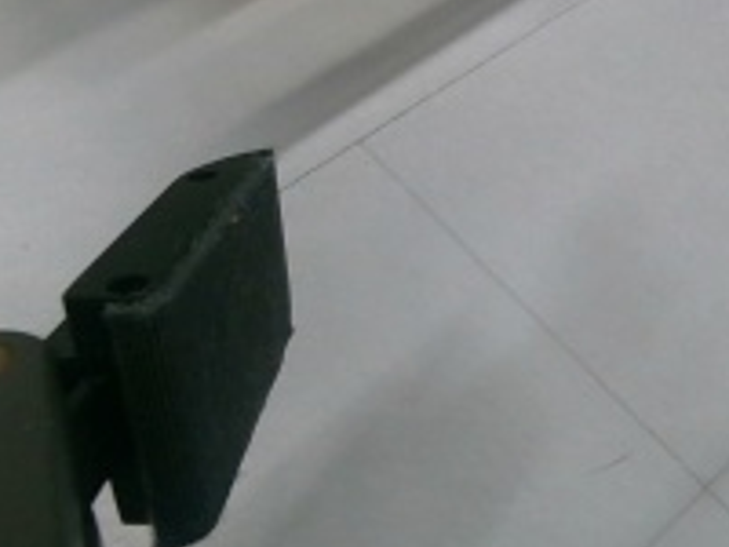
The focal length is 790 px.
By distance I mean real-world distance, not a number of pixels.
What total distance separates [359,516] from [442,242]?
0.171ft

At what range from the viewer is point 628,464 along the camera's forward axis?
4.90 inches

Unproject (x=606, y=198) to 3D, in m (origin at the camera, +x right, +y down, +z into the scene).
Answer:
(0.048, -0.015, 0.150)

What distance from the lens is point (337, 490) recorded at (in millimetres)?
127

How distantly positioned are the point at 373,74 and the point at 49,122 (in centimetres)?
6.6

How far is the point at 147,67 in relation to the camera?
17.5cm

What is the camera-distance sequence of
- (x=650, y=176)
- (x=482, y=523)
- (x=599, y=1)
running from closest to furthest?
(x=482, y=523), (x=650, y=176), (x=599, y=1)

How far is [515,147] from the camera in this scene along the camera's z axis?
0.519 ft

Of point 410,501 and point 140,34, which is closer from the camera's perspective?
point 410,501

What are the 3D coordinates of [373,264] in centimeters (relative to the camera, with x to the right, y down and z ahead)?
(0.2, -0.2, 14.7)

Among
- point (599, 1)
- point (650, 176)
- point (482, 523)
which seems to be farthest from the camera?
point (599, 1)

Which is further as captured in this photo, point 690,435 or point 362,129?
point 362,129

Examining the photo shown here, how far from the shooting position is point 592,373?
0.436 feet

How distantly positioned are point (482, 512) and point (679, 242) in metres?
0.064

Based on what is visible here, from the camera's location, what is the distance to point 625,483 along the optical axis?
123 millimetres

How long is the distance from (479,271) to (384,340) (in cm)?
2.2

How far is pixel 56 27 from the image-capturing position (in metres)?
0.183

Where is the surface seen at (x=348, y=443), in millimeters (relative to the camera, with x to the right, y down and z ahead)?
(-2, 28, 130)

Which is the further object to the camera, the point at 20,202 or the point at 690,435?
the point at 20,202

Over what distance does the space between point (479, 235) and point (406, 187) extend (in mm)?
18

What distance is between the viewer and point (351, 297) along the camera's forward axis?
0.472 ft

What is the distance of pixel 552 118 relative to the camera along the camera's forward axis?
16.1cm

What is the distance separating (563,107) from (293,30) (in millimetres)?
62
